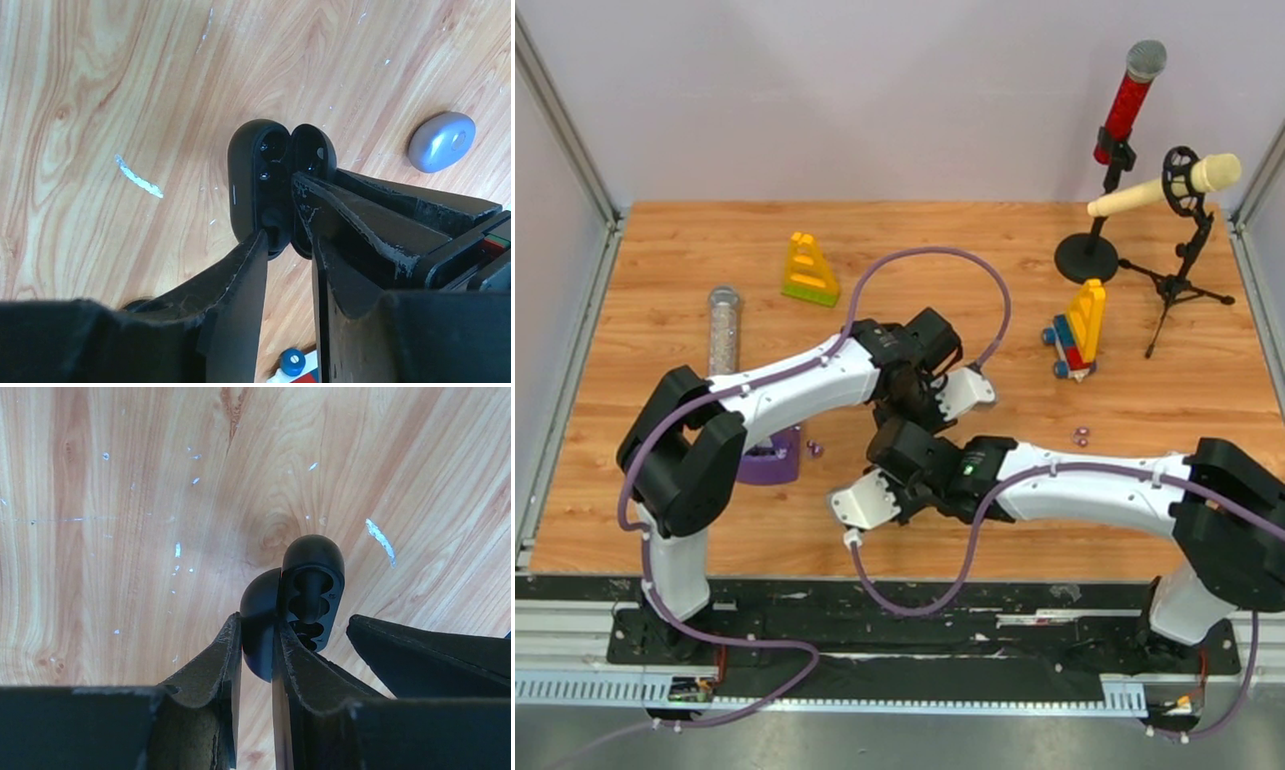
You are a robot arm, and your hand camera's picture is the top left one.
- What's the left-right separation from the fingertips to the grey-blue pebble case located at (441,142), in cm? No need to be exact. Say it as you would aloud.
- Eleven centimetres right
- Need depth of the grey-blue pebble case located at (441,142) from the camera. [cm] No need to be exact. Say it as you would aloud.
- Twenty-seven centimetres
